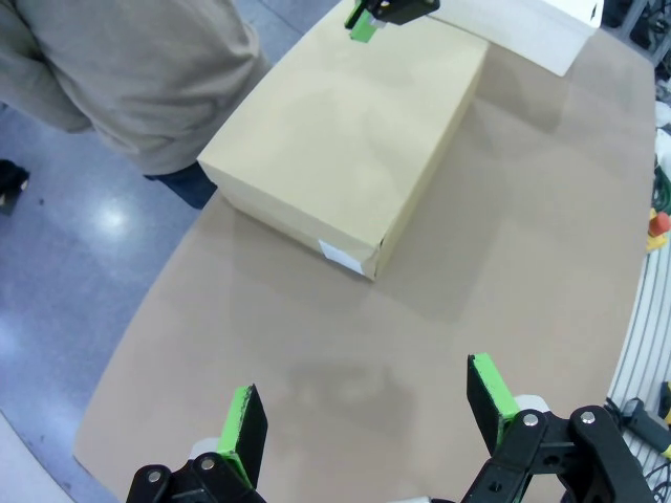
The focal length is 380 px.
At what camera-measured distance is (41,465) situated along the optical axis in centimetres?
111.9

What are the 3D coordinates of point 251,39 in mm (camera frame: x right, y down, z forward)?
(-156, -393, 545)

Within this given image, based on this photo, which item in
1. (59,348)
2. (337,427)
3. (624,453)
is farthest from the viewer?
(59,348)

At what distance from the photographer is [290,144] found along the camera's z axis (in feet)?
1.228

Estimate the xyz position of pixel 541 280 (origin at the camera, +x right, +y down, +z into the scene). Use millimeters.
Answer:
(259, 11, 449)

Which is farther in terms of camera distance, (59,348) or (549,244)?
(59,348)

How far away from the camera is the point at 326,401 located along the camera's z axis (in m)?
0.415

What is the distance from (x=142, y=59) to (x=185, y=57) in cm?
6.5

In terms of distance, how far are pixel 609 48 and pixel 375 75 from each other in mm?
658

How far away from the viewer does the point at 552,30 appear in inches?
18.98

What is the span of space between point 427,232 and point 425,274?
56mm

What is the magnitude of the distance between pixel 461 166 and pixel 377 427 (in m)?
0.361

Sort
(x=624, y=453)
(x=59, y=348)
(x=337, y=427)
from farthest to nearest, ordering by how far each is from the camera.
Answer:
(x=59, y=348)
(x=337, y=427)
(x=624, y=453)

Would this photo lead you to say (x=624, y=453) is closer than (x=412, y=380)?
Yes

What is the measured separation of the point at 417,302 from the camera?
44.6cm

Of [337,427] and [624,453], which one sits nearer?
[624,453]

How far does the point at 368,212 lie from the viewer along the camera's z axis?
35.0 centimetres

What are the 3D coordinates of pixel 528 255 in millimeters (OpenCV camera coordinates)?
(245, -22, 459)

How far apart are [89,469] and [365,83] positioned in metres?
0.615

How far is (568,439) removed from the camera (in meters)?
0.081

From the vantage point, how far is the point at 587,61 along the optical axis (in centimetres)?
57.6

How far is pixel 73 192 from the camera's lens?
59.09 inches

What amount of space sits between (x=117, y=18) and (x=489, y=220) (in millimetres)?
539
